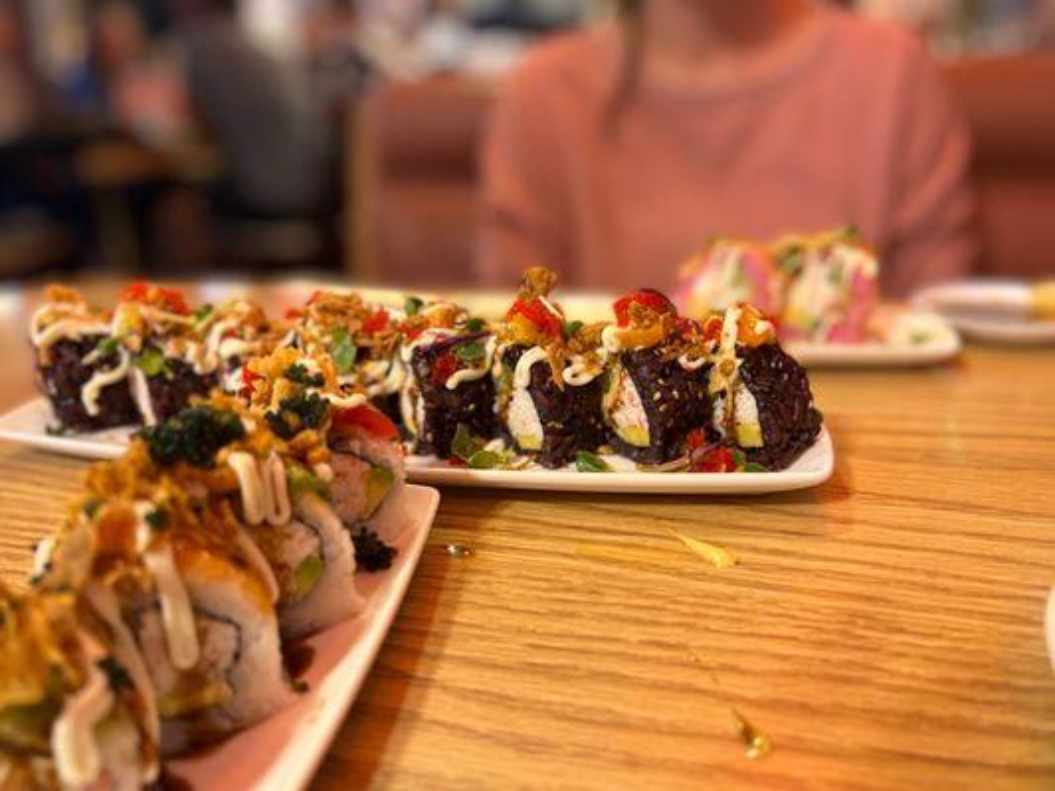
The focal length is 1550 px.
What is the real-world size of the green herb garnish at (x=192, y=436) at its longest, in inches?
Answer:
about 0.9 inches
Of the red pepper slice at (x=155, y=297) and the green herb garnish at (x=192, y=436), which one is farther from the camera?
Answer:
the red pepper slice
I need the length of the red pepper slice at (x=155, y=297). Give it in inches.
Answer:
about 0.9 inches
